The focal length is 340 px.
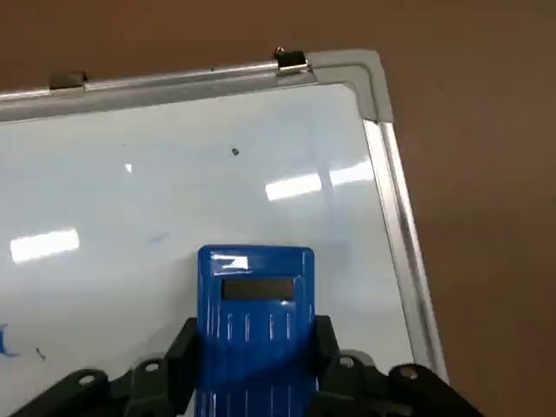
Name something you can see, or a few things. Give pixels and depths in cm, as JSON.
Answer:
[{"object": "eraser", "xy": [255, 326], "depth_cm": 13.8}]

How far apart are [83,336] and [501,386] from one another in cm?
24.0

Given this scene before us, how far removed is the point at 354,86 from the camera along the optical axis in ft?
0.654

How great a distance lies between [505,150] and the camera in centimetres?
22.3

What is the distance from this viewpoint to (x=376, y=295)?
191 millimetres

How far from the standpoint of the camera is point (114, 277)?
17.3 cm

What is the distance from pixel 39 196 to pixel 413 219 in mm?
202

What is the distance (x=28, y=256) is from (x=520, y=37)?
0.333 m

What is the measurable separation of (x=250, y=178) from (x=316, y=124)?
50 mm

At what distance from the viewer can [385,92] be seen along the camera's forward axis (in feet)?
0.651

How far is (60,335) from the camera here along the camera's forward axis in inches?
6.58

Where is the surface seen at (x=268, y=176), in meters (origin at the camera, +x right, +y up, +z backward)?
(-0.005, 0.018, -0.189)

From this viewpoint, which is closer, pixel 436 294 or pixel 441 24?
pixel 436 294

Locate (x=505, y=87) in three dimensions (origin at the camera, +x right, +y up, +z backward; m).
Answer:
(0.155, 0.082, -0.228)

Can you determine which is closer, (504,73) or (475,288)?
(475,288)

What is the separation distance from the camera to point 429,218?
21.0cm

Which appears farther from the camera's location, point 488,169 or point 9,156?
point 488,169

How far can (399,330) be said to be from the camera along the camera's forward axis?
0.625ft
